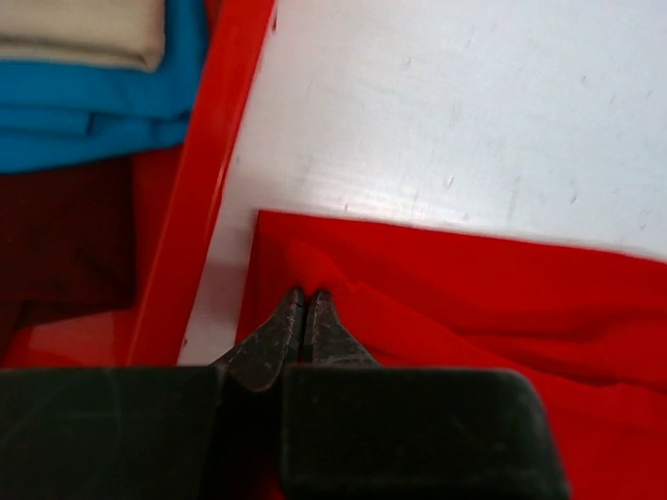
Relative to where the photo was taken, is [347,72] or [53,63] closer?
[53,63]

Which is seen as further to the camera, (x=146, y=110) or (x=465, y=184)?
(x=465, y=184)

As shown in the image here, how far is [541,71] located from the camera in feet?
0.666

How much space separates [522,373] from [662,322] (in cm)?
8.0

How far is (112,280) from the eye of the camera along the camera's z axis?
17.4cm

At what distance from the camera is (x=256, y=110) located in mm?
190

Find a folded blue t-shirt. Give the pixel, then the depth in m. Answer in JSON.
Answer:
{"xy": [94, 109], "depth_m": 0.152}

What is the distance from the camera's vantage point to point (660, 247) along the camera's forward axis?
0.715 ft

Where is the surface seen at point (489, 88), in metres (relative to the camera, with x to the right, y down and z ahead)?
(0.081, -0.082, 0.201)

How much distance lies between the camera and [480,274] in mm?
203

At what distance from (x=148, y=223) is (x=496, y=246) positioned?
166mm

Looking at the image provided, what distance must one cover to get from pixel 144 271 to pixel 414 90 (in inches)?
5.98

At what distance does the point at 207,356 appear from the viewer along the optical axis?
197mm

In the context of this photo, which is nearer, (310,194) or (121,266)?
(121,266)

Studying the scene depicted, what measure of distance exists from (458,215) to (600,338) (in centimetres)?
9.5

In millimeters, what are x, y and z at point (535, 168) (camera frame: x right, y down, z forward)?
(107, -44, 207)

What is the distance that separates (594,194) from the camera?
21.1cm

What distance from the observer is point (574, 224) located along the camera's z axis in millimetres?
212
